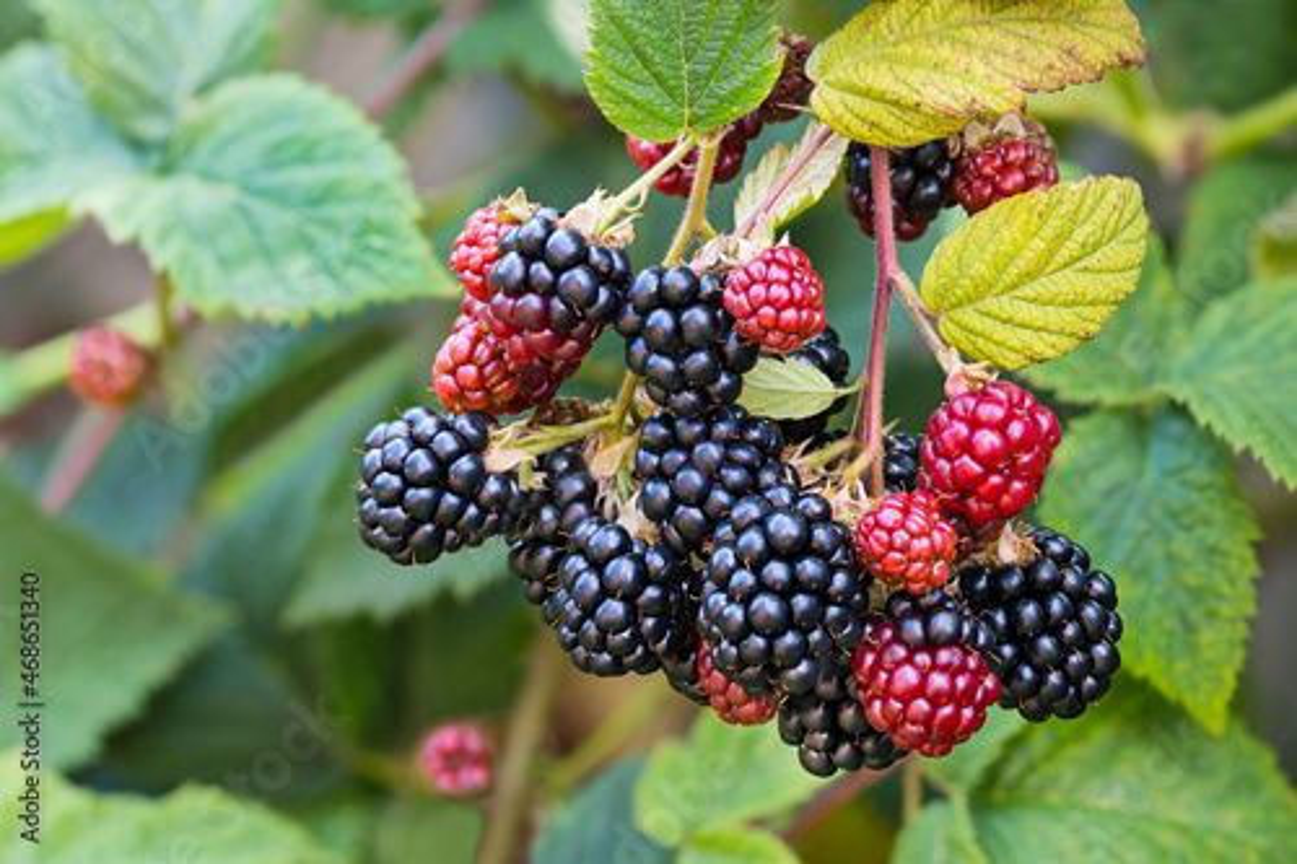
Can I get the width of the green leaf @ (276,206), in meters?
approx. 0.041 m

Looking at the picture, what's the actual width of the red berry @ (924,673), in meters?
approx. 0.019 m

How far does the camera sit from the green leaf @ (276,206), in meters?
approx. 0.310 m

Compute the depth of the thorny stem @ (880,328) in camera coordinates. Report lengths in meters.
approx. 0.213 m

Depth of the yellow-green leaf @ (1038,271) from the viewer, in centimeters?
approx. 20.9 cm

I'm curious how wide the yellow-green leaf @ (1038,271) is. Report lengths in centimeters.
approx. 1.9 cm

